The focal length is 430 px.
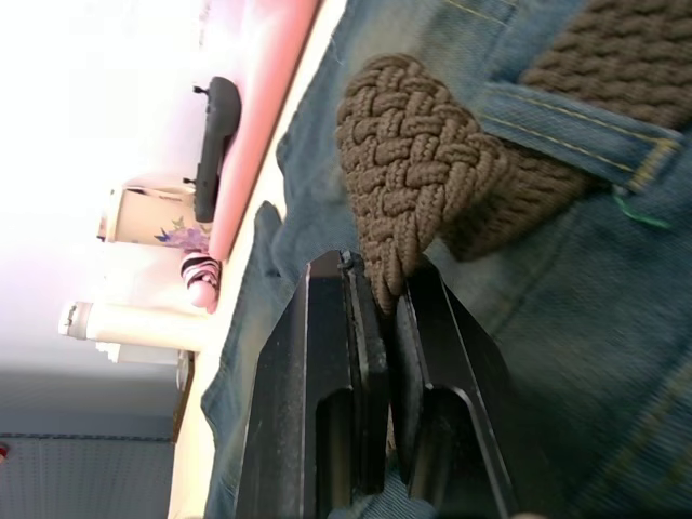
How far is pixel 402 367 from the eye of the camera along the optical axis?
0.063 metres

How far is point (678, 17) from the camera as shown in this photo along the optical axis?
0.090m

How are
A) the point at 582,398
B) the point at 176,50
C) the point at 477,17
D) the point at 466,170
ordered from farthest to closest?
the point at 176,50 > the point at 477,17 > the point at 582,398 > the point at 466,170

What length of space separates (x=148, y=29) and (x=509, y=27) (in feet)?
1.916

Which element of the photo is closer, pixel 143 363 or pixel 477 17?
pixel 477 17

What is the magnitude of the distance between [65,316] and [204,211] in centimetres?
29.9

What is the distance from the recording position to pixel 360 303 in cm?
7.1

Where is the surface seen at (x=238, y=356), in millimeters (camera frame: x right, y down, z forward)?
(-115, 114, 468)

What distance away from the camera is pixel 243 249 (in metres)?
0.604

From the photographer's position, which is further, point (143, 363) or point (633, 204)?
point (143, 363)

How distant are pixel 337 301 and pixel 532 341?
0.064 meters

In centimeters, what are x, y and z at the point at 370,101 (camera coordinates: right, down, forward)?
(0.5, -3.0, 8.4)

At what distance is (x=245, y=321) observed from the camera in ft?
1.486

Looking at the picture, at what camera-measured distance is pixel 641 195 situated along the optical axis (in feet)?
0.289

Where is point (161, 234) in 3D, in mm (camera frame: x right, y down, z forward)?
(-308, -32, 721)

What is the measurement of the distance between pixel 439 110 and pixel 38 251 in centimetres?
90.7

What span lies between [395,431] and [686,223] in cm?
7.0

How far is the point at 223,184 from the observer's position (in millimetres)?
585

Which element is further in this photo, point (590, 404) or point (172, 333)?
point (172, 333)

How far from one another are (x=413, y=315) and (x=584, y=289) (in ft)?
0.185

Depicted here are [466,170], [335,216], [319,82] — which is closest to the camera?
[466,170]

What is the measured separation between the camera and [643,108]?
91 millimetres

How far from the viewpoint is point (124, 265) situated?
809mm
